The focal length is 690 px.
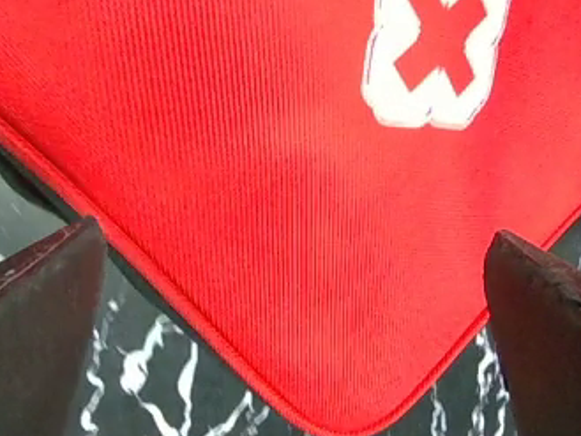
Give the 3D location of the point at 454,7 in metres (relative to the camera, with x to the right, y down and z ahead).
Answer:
(0.048, -0.062, 0.198)

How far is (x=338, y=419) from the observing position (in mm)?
250

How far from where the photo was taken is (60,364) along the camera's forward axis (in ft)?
0.414

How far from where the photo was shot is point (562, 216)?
276 millimetres

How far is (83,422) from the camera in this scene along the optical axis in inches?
12.69

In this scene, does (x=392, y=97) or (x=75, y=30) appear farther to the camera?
(x=392, y=97)

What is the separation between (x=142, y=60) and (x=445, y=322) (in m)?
0.154

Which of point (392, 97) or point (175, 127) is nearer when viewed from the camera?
point (175, 127)

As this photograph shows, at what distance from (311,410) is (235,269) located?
0.225ft

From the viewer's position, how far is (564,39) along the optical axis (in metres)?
0.237

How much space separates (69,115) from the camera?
0.529 ft

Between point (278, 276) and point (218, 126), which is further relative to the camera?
point (278, 276)

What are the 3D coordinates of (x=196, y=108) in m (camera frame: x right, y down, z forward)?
(-0.024, -0.028, 0.175)

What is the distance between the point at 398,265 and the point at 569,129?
88mm

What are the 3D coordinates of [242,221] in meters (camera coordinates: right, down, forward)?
(-0.013, 0.001, 0.194)

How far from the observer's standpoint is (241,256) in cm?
19.9

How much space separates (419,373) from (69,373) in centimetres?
16.2

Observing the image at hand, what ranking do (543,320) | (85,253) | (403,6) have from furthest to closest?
(403,6)
(85,253)
(543,320)

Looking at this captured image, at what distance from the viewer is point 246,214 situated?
0.636ft

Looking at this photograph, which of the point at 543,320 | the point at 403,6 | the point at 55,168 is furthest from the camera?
the point at 403,6

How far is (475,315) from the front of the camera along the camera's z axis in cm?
27.0

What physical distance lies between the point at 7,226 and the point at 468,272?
17.4 centimetres

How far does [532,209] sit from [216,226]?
13.4 cm
